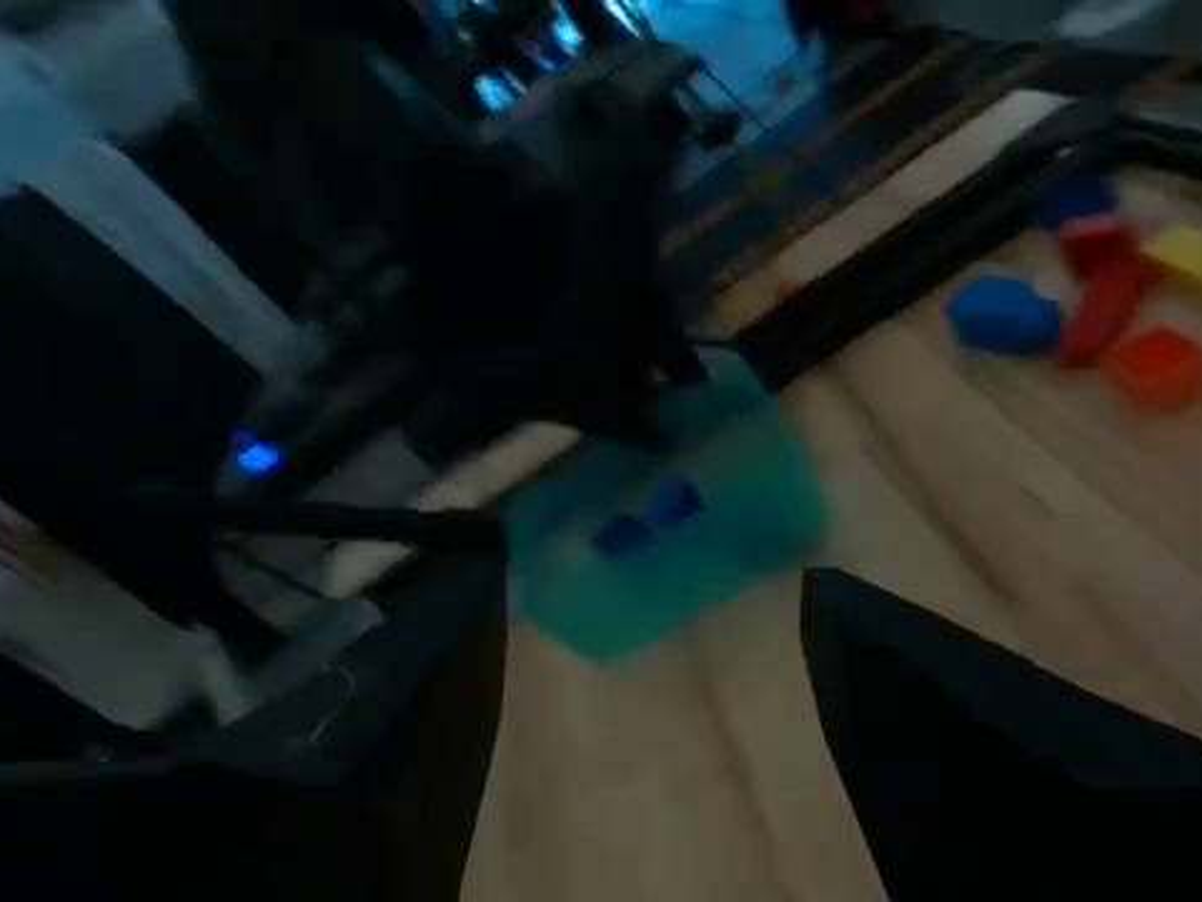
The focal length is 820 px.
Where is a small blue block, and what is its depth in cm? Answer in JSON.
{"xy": [1005, 316], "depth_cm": 45.3}
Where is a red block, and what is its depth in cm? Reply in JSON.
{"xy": [1098, 236], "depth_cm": 45.3}
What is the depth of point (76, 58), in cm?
365.8
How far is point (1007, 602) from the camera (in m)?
0.362
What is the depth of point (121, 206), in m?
3.990
